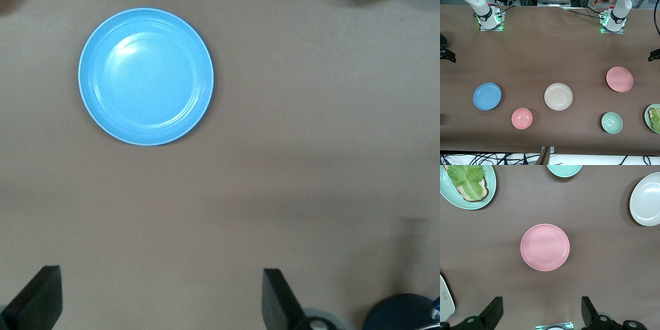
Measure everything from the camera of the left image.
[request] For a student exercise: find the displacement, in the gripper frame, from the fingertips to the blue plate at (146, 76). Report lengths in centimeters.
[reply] 4.9 cm to the left; 13.2 cm up; 37.5 cm forward.
